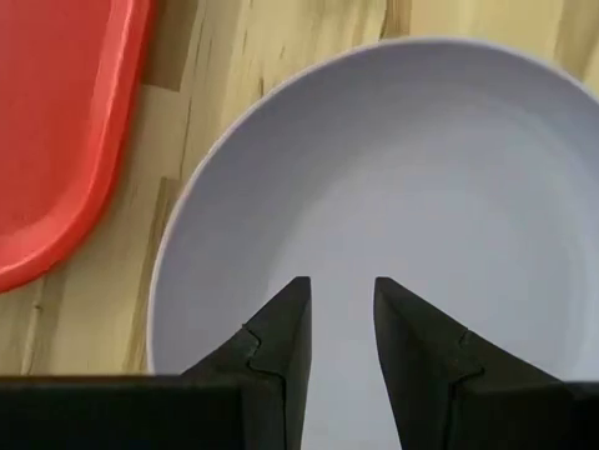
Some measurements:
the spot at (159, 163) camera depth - 0.198 m
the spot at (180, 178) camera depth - 0.199 m
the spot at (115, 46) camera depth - 0.178 m
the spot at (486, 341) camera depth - 0.070 m
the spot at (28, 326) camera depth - 0.192 m
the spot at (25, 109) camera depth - 0.183 m
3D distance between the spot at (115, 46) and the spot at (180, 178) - 0.063 m
